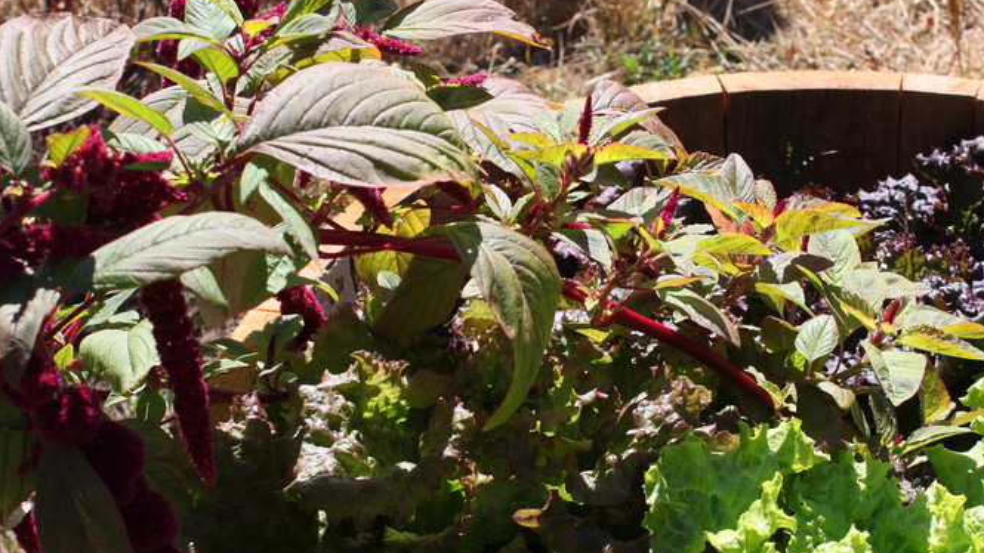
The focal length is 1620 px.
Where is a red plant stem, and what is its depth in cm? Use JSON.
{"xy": [678, 343], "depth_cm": 100.3}
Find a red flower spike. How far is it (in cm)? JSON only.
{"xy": [182, 370], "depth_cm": 76.2}
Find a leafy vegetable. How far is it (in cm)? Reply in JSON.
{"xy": [977, 234], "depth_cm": 136.7}
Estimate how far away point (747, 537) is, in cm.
96.1
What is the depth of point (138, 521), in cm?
72.5
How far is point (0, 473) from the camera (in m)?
0.739
